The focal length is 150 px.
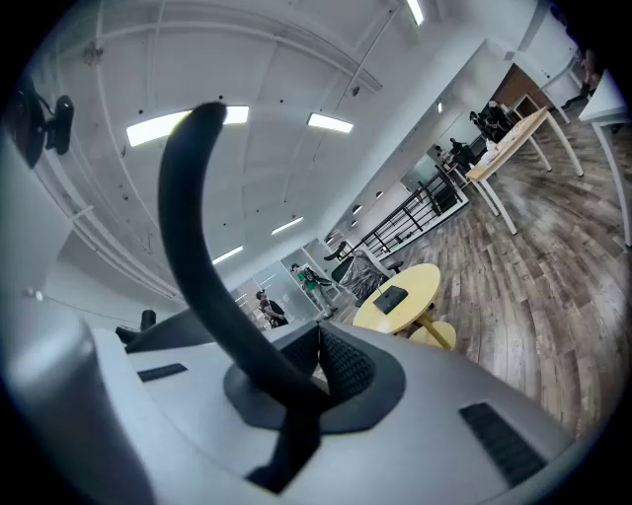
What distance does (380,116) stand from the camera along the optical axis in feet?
9.163

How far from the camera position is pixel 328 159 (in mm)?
4340

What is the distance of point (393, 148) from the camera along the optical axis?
121.19 inches

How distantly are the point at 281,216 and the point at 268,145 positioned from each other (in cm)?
306.4

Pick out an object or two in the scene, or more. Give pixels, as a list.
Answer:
- thin curved black handle [197,246]

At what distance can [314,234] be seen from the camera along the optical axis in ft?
21.055

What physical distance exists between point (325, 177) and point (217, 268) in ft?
15.516

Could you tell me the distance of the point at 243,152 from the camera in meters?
2.491

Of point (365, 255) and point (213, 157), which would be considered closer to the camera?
point (365, 255)

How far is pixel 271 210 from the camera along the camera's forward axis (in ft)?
16.152

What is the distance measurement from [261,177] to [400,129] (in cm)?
360.8

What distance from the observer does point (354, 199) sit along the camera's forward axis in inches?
182.58

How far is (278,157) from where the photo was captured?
321.5cm

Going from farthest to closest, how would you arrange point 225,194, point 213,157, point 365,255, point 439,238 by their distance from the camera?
point 225,194 → point 439,238 → point 213,157 → point 365,255

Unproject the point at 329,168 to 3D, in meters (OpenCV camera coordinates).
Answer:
(0.399, -2.624, 4.499)

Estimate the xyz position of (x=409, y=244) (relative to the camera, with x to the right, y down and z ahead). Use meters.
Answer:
(2.716, -0.135, 3.989)

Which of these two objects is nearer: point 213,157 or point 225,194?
point 213,157

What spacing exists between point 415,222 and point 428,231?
16.68 inches
